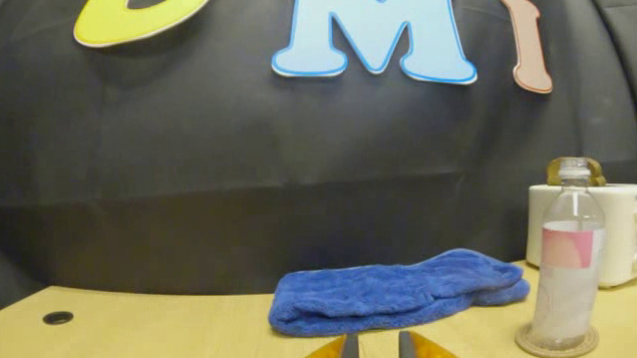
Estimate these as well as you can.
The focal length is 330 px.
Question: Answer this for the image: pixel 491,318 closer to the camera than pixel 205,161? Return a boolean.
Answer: true

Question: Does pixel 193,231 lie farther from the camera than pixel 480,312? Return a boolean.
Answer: true

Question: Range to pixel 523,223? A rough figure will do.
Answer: roughly 524mm

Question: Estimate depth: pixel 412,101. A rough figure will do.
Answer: roughly 507mm

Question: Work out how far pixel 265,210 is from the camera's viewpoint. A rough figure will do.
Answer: roughly 473mm

